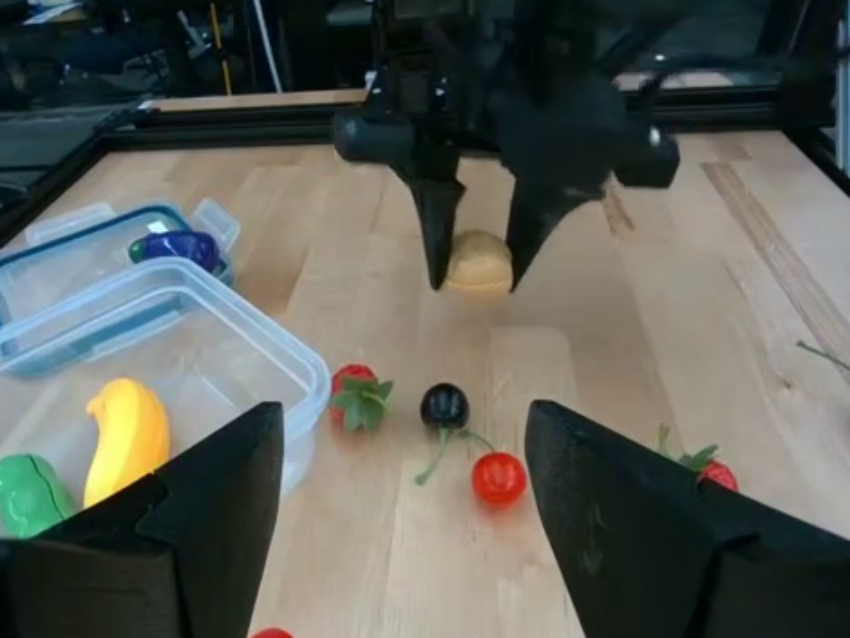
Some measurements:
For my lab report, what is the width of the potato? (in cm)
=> I'd say 3.5 cm.
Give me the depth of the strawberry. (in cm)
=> It's about 30.5 cm away.
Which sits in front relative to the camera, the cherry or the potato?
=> The cherry is in front.
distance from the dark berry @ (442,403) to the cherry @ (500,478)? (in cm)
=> Approximately 5.2 cm.
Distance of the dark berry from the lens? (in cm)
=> 30.5 cm, roughly.
